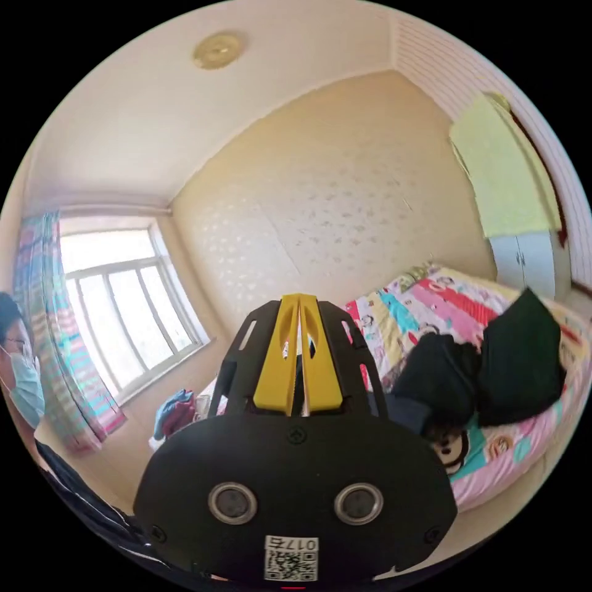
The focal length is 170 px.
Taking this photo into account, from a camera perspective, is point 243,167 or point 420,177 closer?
point 420,177

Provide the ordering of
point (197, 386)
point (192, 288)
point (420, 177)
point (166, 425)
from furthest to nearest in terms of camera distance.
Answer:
point (192, 288) > point (197, 386) > point (420, 177) > point (166, 425)

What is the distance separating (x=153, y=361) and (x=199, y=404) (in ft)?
4.376

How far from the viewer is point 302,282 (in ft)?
6.817

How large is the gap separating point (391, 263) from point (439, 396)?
1.655 meters

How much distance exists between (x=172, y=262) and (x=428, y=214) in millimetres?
3462

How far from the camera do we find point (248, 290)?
2329 millimetres

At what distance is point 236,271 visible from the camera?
230.1 centimetres

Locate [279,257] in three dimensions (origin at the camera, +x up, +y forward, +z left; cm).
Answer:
(52.9, 207.5, 20.8)

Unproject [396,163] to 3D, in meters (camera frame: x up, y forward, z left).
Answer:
(1.510, 1.348, -1.103)

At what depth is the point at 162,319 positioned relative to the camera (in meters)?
2.039

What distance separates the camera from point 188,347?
87.48 inches

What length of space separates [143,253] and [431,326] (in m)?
3.511

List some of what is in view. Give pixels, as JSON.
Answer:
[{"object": "masked person", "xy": [18, 376]}, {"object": "yellow-green cloth", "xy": [499, 178]}, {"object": "window", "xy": [118, 308]}]

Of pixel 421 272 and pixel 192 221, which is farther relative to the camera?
pixel 192 221

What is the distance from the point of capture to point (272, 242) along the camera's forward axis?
6.701ft

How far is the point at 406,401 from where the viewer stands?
15.70 inches

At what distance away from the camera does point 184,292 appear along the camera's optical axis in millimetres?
2268
